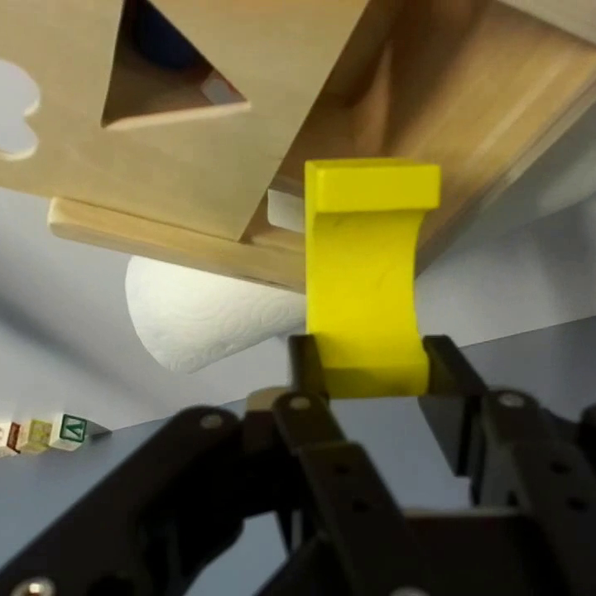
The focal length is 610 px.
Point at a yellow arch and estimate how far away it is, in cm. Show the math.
Location: (364, 281)
Opposite edges: (361, 397), (373, 159)
Apparent size = sqrt((373 - 361)**2 + (397 - 159)**2) = 238 px
Real size ~ 6.3 cm
Distance = focal length * real size / apparent size = 610 * 6.3 / 238 = 16.1 cm
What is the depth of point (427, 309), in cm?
51.7
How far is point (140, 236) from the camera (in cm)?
22.2
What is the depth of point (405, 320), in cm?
16.6
